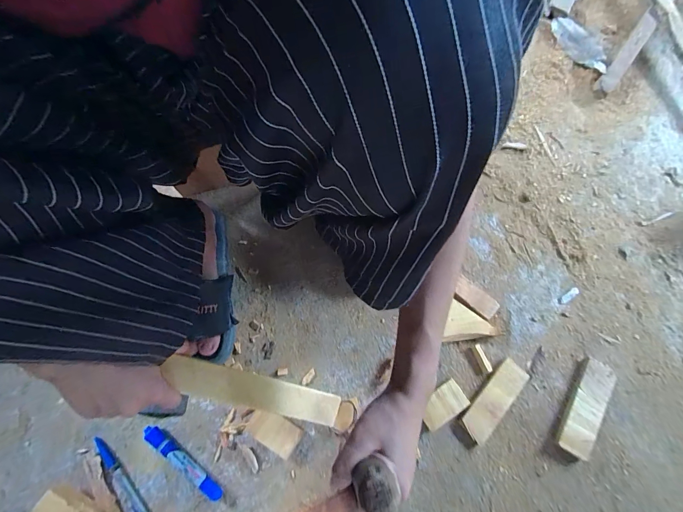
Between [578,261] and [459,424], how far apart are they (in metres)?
0.337

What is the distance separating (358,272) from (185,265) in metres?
0.162

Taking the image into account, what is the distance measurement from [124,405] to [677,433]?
0.725m

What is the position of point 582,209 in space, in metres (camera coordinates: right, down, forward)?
(0.433, -0.083, 0.592)

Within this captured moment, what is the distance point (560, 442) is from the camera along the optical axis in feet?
1.523

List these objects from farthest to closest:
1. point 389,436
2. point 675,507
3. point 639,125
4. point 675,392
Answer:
point 639,125 > point 675,392 > point 675,507 > point 389,436

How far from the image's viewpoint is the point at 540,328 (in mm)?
523

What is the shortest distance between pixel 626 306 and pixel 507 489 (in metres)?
0.348

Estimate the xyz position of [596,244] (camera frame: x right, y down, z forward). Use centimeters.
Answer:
(44.0, -2.0, 57.0)

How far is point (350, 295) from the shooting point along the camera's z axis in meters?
0.533

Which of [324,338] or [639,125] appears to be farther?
[639,125]

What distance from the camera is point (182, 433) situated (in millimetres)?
465

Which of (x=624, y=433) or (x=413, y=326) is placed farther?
(x=624, y=433)

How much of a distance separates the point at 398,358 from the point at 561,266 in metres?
0.399

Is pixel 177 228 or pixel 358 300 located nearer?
pixel 177 228

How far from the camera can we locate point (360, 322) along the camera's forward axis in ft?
1.711

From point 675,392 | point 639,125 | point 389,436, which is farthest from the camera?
point 639,125

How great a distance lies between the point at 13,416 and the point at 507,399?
715 mm

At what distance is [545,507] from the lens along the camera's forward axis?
451 mm

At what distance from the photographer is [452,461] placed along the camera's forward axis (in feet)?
1.529

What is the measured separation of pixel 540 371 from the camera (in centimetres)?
50.1

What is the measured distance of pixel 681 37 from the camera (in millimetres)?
684

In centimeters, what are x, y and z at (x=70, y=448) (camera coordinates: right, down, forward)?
(-37.6, 26.8, 45.9)
